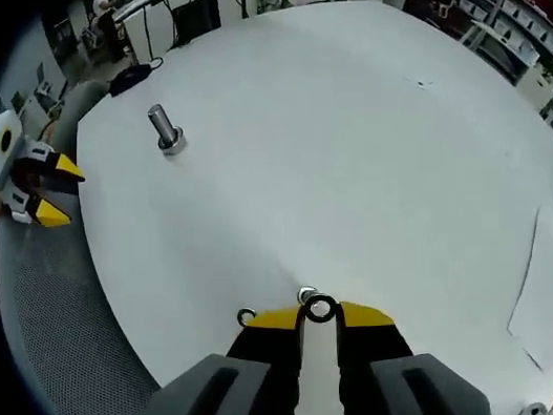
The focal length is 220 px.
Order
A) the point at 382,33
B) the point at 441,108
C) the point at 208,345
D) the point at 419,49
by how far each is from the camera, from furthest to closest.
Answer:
the point at 382,33
the point at 419,49
the point at 441,108
the point at 208,345

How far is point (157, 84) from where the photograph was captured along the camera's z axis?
1.120 feet

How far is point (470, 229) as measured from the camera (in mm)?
194

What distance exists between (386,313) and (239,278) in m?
0.143

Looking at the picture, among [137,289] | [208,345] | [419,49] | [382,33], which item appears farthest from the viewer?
[382,33]

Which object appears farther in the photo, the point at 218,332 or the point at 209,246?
the point at 209,246

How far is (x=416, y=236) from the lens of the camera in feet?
0.653

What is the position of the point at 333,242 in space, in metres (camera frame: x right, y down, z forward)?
(0.054, 0.033, 0.205)

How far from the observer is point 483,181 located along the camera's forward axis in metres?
0.218

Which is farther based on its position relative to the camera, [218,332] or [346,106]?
[346,106]

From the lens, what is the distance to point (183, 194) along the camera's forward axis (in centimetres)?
23.7

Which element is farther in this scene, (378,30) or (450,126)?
(378,30)

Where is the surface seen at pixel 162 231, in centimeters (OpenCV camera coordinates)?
(-12.8, 2.6, 22.1)

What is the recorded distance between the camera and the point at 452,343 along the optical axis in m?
0.147

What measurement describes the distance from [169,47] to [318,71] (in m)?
0.408

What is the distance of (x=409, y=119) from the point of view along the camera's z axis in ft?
0.869

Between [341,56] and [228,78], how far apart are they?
21.5 centimetres

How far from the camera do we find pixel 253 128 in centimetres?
26.8

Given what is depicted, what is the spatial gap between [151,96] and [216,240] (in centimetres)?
31.6

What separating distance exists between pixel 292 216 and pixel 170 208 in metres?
0.137

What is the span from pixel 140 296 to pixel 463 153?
467mm

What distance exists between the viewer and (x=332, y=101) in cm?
28.2

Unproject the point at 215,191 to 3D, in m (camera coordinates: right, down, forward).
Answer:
(-0.067, -0.017, 0.235)
